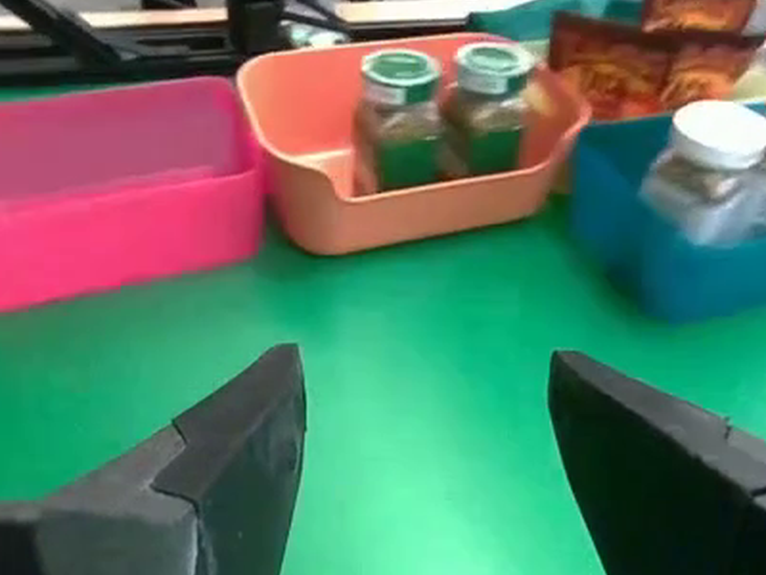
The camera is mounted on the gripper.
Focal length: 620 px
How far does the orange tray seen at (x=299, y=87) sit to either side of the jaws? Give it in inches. Roughly 2.5in left for the orange tray seen at (x=299, y=87).
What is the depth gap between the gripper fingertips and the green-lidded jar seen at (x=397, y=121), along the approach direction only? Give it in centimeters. The green-lidded jar seen at (x=397, y=121) is 25.9cm ahead.
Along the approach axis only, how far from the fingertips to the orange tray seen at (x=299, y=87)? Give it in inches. 14.1in ahead.
